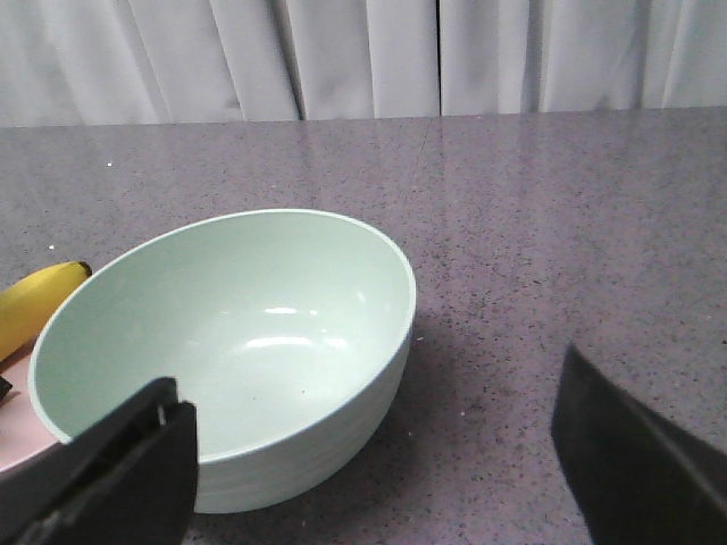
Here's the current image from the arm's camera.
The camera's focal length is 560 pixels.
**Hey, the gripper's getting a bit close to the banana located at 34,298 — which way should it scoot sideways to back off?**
right

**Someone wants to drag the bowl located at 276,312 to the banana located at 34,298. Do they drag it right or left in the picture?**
left

